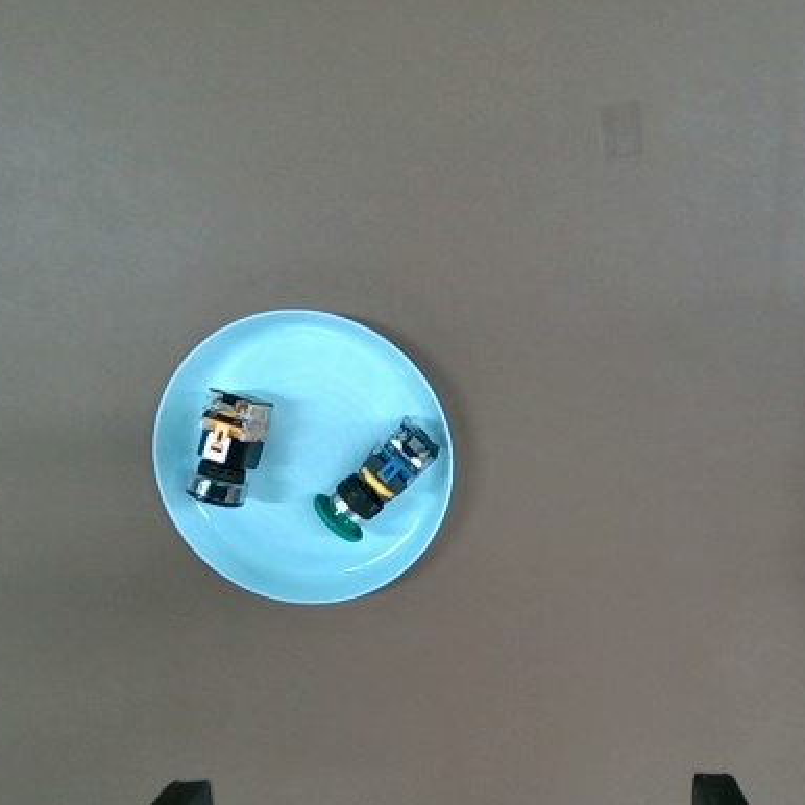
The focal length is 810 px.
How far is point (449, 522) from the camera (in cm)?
52.3
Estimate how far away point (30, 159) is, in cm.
47.4
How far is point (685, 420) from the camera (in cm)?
50.5
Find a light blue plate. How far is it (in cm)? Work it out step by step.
Pixel: (343, 384)
Endpoints: (155, 456), (453, 456)
Size in pixels = 453 − 155 = 298 px
Actual size ≈ 18.5 cm
Distance from the camera = focal length × actual size / size in pixels = 810 × 18.5 / 298 = 50.3 cm
